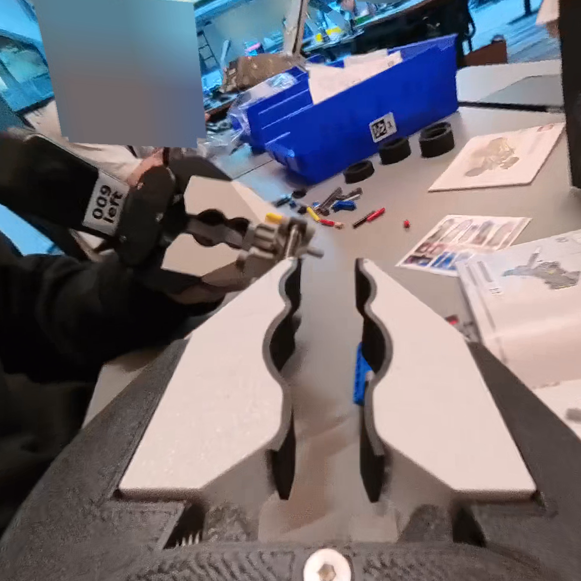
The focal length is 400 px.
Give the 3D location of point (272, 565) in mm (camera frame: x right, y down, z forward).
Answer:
(-2, 35, 50)

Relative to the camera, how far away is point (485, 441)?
0.067 metres

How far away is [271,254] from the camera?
0.623ft

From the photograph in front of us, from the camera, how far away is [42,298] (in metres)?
0.416

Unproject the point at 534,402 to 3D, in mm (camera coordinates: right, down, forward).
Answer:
(49, 22, 74)

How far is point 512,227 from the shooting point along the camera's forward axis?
1.015 feet

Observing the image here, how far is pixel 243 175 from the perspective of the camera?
87.1 cm

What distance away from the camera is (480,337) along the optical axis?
0.708 feet

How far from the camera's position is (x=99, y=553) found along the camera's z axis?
0.188 feet

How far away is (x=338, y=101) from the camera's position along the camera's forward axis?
21.85 inches

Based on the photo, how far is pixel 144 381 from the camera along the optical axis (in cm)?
8.5

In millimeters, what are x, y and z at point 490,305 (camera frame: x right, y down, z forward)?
(121, 10, 227)
